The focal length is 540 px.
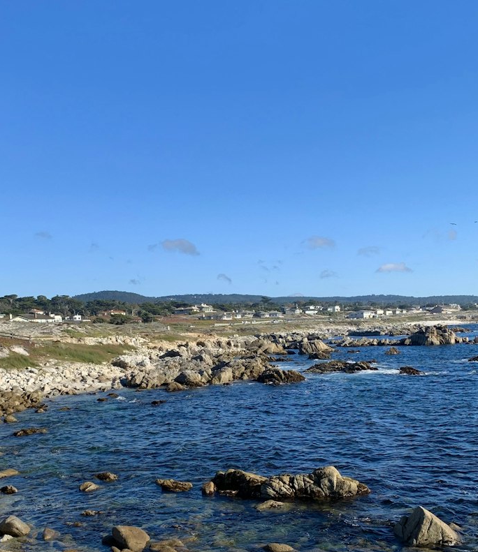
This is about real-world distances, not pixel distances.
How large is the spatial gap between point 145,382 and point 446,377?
103 feet

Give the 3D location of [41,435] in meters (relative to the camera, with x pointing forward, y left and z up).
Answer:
(31.44, 11.94, -9.69)

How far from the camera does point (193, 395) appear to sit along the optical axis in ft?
159

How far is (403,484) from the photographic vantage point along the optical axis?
2137cm

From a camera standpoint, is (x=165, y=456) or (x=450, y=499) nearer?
(x=450, y=499)

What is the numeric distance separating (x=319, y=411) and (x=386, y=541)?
23240mm

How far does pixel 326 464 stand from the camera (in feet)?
79.5

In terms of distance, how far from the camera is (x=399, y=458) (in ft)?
83.1

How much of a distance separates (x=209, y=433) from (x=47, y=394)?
840 inches

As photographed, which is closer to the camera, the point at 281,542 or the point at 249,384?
the point at 281,542

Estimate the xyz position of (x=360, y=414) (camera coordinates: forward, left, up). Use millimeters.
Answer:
(36916, -8374, -9664)

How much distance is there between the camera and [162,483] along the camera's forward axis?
849 inches

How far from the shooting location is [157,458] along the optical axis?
26243 millimetres

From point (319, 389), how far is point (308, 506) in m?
32.0

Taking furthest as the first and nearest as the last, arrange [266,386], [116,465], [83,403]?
1. [266,386]
2. [83,403]
3. [116,465]

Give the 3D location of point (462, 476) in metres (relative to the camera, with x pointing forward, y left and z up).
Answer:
(22.21, -9.24, -8.34)

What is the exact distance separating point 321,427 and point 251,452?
7.69 m

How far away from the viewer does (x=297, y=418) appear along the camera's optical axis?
36447 mm

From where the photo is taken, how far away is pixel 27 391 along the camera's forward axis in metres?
46.8

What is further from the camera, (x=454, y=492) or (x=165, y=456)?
(x=165, y=456)

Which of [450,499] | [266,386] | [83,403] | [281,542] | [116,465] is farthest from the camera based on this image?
[266,386]

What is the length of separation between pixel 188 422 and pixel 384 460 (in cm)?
1499

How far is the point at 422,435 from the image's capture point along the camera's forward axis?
30.1 m
